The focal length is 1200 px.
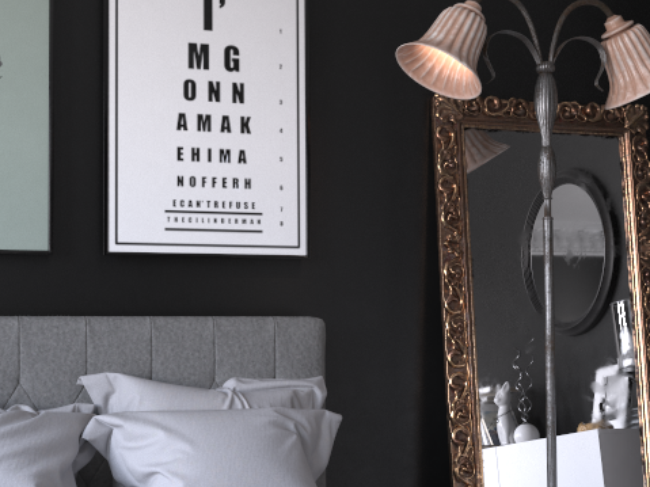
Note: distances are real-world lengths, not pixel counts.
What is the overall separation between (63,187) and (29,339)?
0.59 metres

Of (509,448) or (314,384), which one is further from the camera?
(509,448)

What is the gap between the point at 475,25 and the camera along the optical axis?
161 inches

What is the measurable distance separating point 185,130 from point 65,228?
1.86 ft

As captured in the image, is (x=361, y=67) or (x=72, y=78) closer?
(x=72, y=78)

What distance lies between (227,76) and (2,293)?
1.15 meters

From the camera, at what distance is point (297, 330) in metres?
4.40

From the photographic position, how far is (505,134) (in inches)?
194

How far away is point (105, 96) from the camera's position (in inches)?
170

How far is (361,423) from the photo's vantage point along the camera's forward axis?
182 inches

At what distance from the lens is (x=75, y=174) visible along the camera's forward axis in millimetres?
4306

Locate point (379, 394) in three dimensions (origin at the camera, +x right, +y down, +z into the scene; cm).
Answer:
(21, 58, 467)

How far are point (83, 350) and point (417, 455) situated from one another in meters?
1.41

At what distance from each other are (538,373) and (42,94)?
86.1 inches

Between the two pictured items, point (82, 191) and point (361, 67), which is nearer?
point (82, 191)

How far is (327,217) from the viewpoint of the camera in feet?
15.2

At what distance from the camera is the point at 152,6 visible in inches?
173

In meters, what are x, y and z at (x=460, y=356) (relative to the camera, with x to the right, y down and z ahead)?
(0.52, 0.43, 4.66)

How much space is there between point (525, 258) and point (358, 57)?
1038 millimetres

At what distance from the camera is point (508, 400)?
472cm

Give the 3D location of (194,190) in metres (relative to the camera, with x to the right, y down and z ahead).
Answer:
(-0.48, -0.19, 4.41)
